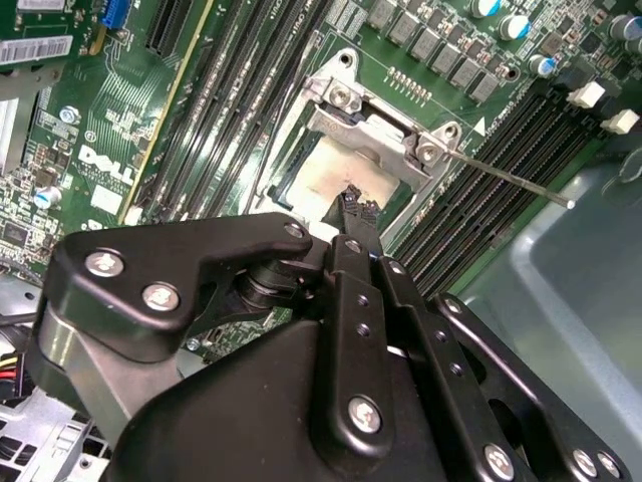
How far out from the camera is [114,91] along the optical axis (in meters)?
0.171

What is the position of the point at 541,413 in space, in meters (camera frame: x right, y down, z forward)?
(0.053, 0.042, 0.093)

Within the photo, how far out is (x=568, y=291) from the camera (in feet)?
0.545

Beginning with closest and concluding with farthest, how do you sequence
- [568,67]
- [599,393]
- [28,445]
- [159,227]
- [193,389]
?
[193,389] < [159,227] < [599,393] < [568,67] < [28,445]

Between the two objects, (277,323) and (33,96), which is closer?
(33,96)

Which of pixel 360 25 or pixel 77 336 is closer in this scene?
pixel 77 336

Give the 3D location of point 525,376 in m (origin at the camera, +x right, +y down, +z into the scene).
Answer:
(0.055, 0.037, 0.105)

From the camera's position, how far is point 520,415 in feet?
0.323

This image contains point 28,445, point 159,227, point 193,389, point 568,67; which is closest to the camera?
point 193,389

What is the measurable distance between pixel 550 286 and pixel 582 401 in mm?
53

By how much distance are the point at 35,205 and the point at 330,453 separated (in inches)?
8.11

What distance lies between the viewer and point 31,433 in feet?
0.733

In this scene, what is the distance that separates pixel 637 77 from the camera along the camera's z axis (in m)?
0.164

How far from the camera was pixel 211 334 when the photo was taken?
221 mm

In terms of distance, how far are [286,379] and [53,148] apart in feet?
0.576

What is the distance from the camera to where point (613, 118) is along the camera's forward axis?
6.25 inches

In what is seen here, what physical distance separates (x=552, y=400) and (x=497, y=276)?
0.361ft

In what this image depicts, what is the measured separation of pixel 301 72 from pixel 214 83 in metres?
0.037

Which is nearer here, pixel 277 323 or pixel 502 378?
pixel 502 378

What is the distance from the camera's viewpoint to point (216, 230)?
97 millimetres

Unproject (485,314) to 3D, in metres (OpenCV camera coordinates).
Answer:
(0.083, 0.038, 0.198)

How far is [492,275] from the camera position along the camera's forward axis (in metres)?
0.206

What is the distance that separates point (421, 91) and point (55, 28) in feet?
0.442
